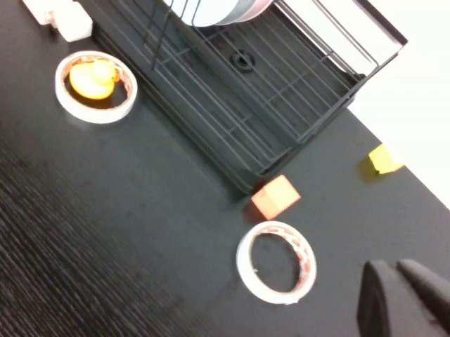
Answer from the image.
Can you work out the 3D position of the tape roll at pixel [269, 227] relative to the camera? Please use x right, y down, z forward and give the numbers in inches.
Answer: (2.2, 2.4, 20.4)
